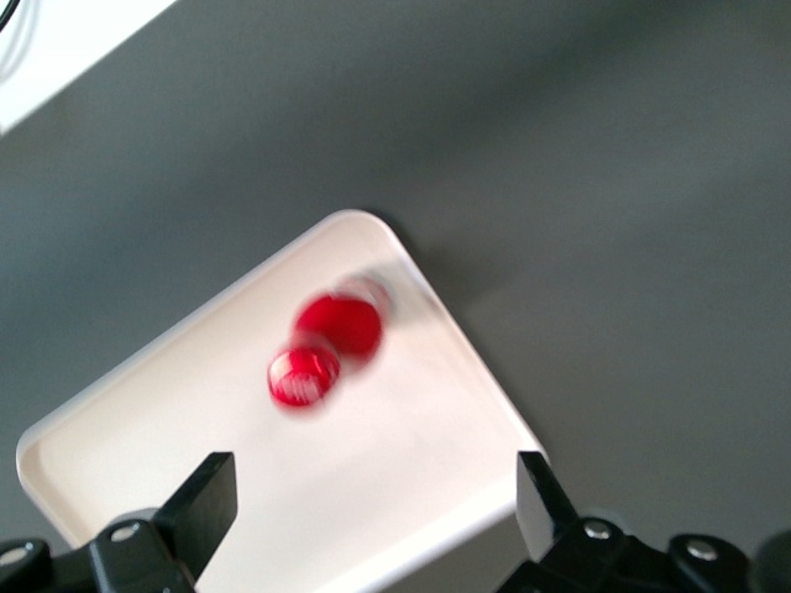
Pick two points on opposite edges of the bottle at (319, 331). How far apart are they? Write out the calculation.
Actual size ≈ 4.5 cm
Opposite edges: (301, 308), (351, 371)
Size in the image = √((351 - 301)² + (371 - 308)²) = 80 px
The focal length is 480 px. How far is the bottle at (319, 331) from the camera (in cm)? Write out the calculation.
Distance from the camera = focal length × actual size / size in the image = 480 × 4.5 / 80 = 27.0 cm
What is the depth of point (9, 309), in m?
0.377
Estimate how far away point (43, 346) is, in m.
0.381
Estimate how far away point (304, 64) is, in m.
0.341
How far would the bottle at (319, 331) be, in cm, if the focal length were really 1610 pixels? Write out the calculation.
Distance from the camera = focal length × actual size / size in the image = 1610 × 4.5 / 80 = 90.6 cm
